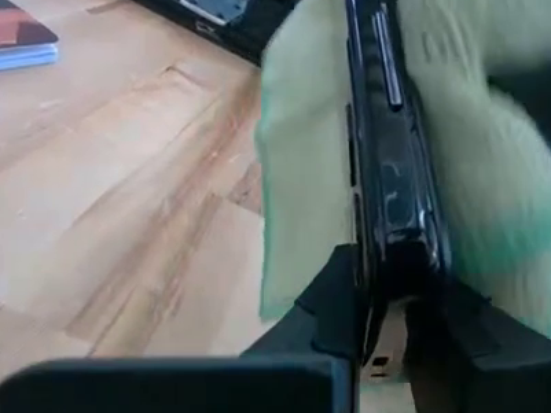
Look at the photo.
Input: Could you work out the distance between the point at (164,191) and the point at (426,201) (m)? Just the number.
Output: 0.223
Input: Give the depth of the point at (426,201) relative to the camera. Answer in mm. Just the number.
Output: 76
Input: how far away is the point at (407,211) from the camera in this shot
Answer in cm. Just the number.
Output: 7.4
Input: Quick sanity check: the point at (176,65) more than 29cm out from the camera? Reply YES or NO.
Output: YES
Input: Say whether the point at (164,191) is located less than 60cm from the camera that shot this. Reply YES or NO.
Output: YES
